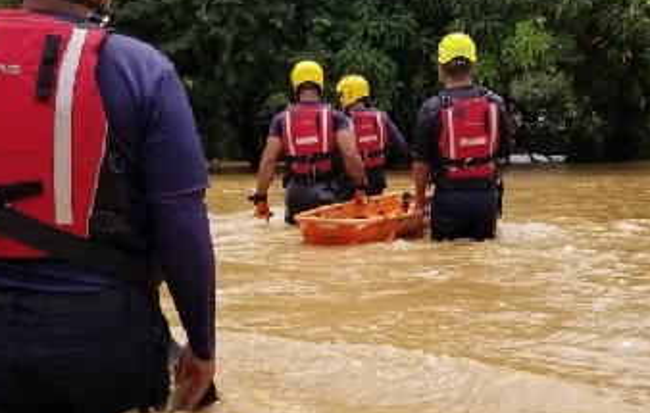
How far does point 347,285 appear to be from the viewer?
22.5ft

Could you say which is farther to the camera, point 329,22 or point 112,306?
point 329,22

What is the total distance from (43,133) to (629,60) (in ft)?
76.2

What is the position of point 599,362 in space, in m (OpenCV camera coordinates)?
(1.21, 0.68, 4.37)

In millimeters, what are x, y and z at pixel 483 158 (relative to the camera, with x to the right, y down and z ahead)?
(1308, -395, 8318)

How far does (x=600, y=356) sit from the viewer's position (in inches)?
176

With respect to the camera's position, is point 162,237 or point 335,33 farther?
point 335,33

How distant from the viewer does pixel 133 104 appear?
111 inches

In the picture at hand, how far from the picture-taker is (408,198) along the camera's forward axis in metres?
9.64

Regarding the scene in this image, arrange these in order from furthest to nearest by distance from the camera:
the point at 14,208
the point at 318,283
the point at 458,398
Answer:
the point at 318,283 → the point at 458,398 → the point at 14,208

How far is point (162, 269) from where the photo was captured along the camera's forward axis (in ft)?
9.76

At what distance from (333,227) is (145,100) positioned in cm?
607

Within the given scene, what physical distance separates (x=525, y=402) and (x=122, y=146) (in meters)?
1.77

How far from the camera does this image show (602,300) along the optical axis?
5.94 meters

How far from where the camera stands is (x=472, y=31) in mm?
22678

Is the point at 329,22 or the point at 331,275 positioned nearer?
the point at 331,275

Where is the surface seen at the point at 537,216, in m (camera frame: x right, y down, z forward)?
(2.56, 0.12, 12.10)

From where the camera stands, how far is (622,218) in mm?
11573

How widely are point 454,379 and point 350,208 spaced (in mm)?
5786

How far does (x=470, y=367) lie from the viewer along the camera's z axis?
4.06 meters

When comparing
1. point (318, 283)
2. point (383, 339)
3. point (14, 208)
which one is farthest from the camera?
point (318, 283)

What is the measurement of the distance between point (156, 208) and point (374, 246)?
19.2 ft

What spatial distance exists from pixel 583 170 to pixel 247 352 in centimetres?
2019
